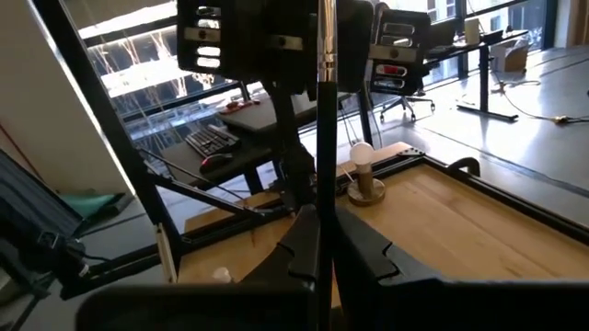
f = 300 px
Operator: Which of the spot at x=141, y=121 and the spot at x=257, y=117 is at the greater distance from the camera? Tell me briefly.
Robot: The more distant is the spot at x=141, y=121.
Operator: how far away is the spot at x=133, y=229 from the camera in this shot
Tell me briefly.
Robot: Depth: 279 centimetres.
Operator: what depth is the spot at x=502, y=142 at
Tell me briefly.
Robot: Roughly 251 centimetres from the viewpoint.
